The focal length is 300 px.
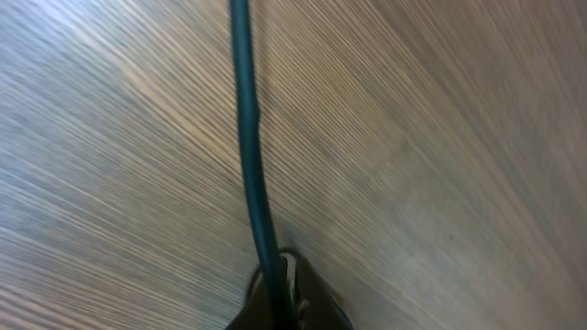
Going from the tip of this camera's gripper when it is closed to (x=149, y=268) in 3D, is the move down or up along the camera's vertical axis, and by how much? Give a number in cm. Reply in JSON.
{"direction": "down", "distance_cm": 2.8}

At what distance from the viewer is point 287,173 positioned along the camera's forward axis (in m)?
0.196

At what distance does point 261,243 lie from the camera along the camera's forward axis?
0.641 ft

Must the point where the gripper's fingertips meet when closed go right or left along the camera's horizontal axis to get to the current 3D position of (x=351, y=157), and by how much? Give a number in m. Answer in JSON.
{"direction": "right", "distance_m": 0.041}

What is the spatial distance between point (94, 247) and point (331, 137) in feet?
0.513

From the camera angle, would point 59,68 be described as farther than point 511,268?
No

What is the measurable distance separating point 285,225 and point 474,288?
21.9 centimetres

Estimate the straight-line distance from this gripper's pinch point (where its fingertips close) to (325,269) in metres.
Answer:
0.139

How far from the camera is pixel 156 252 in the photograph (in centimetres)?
17.9

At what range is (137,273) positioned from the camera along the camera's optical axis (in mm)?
178

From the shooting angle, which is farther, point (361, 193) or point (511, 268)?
point (511, 268)

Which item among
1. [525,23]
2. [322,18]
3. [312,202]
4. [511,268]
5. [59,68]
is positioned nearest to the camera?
[59,68]

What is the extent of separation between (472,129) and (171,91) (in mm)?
227

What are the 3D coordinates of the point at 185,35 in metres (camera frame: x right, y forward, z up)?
(-0.058, 0.157, 0.070)

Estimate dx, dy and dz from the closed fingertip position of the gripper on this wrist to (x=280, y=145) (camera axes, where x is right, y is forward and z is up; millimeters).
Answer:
(-8, 94, 47)

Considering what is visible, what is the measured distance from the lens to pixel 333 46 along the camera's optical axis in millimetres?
186

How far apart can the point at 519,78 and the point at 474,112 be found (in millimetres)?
53

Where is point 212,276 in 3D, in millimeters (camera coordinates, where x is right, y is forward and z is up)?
(-54, 195, -72)

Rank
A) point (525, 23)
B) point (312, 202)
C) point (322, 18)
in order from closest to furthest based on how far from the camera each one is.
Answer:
1. point (322, 18)
2. point (312, 202)
3. point (525, 23)

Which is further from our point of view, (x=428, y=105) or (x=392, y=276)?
(x=392, y=276)

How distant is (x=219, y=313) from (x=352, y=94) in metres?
0.174

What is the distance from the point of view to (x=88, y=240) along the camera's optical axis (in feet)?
0.540

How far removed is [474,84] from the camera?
0.231 m

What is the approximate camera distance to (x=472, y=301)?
29.5cm

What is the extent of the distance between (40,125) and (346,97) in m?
0.170

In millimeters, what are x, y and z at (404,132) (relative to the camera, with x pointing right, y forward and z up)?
(82, 219, 25)

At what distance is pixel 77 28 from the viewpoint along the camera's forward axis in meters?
0.141
